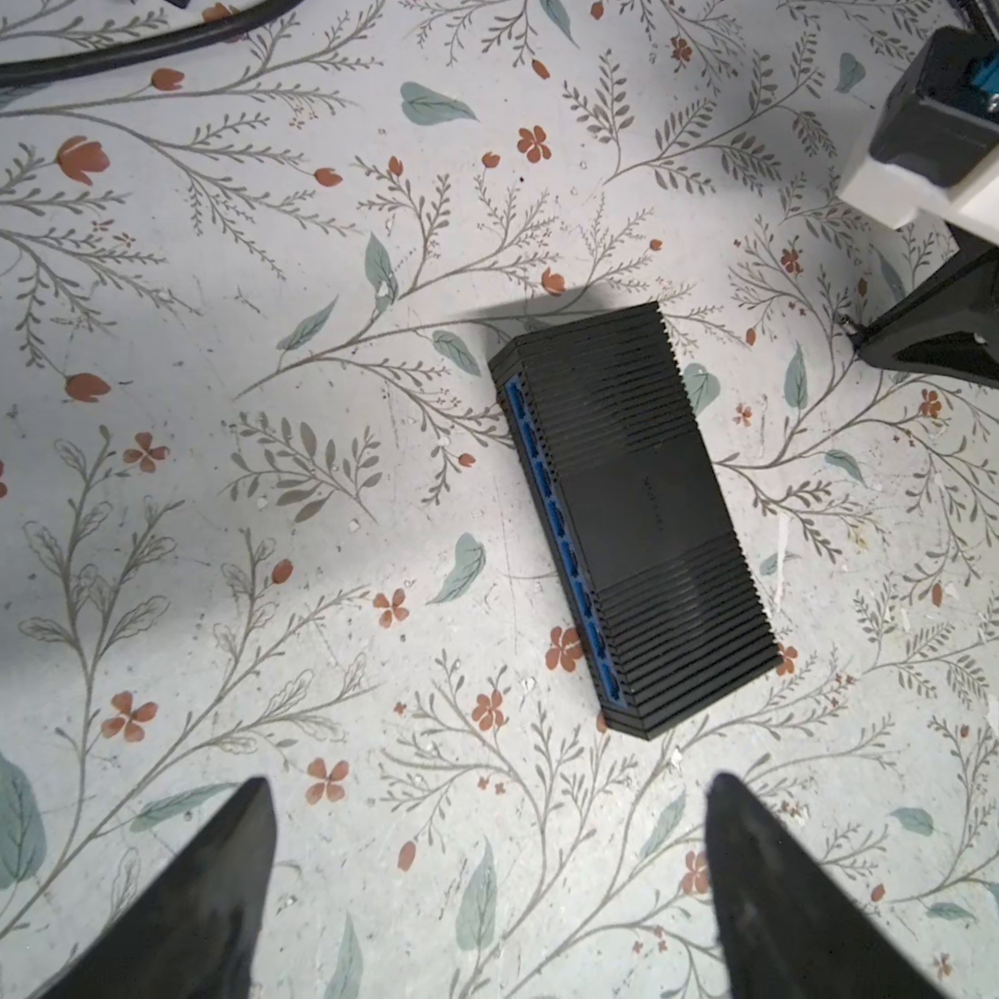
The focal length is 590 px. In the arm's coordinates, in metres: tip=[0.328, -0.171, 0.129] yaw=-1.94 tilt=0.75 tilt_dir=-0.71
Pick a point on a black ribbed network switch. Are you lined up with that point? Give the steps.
Black ribbed network switch: pixel (667, 612)
Where the gripper would land if lowered straight down: (382, 711)
Error right in the picture ≈ 0.099 m
Error up in the picture ≈ 0.031 m
Picture right, in the arm's axes = (cos(yaw), sin(yaw)) = (cos(-1.94), sin(-1.94)) = (-0.361, -0.933)
Picture up, in the arm's axes = (-sin(yaw), cos(yaw)) = (0.933, -0.361)
Move = error right × picture right + error up × picture up = 0.099 × (-0.361, -0.933) + 0.031 × (0.933, -0.361) = (-0.007, -0.104) m
Goal = tip + move = (0.328, -0.171) + (-0.007, -0.104) = (0.321, -0.275) m
Distance to move = √((-0.007)² + (-0.104)²) = 0.104 m
Lined up (within 0.02 m)? 0.104 ≥ 0.02, so no
